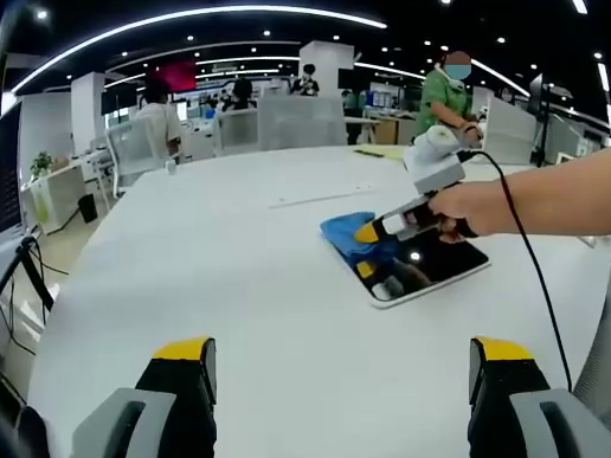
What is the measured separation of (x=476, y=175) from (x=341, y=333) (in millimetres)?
896

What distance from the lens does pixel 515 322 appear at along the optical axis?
0.724 ft

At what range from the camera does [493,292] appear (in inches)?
10.82

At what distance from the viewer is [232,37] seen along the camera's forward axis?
4.331 meters

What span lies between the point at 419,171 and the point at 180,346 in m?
0.300

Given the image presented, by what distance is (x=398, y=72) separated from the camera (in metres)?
5.143

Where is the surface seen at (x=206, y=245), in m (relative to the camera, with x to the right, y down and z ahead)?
(-0.171, 0.028, 0.410)

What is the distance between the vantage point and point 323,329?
0.256 metres

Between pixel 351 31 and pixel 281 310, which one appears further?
pixel 351 31

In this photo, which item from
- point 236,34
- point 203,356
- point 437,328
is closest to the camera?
point 203,356

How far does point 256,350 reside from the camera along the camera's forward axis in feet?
0.762

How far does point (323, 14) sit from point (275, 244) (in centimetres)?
505.6

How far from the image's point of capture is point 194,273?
1.123 ft

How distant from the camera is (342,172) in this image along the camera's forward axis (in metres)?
0.769

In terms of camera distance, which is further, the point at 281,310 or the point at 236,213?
the point at 236,213

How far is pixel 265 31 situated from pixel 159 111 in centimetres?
457.1

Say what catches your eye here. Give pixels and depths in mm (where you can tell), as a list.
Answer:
- blue cleaning cloth (343, 227): 401 mm
- dark rectangular mirror (429, 266)
- black cable (535, 262)
- white table (239, 284): 323 mm

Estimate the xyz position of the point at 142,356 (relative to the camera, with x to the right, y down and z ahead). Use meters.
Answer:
(-0.187, 0.139, 0.210)
